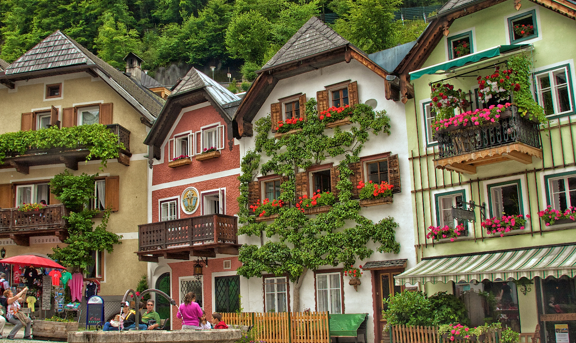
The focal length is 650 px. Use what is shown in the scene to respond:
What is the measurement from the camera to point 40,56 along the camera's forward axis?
96.0ft

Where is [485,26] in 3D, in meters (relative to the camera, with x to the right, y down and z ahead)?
(6.13, -4.49, 20.41)

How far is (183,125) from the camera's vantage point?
2703 cm

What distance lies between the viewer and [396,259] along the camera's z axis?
20.7 meters

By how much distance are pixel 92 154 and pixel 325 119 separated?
996cm

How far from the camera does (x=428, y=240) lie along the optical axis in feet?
66.4

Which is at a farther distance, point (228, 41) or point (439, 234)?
point (228, 41)

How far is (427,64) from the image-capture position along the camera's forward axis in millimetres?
21270

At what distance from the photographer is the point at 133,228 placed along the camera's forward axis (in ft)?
87.7

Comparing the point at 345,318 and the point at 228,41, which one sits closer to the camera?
the point at 345,318

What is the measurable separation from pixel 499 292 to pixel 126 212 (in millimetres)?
15445

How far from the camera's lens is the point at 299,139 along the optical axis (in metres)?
23.5

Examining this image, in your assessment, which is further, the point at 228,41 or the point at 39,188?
the point at 228,41

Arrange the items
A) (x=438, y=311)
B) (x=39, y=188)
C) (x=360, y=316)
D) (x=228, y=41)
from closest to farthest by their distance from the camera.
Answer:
1. (x=438, y=311)
2. (x=360, y=316)
3. (x=39, y=188)
4. (x=228, y=41)

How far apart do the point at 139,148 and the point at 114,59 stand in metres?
25.6

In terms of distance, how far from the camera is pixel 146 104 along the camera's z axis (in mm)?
29582

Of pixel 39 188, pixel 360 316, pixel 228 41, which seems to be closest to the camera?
pixel 360 316

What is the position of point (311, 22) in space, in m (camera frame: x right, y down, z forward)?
(0.89, -5.64, 24.65)

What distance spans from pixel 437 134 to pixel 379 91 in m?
3.83

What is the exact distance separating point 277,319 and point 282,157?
253 inches

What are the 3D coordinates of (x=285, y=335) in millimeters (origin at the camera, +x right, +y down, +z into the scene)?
(-76, 4931, 19410)

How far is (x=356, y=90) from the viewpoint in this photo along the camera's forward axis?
22694 millimetres

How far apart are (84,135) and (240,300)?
9.53 meters
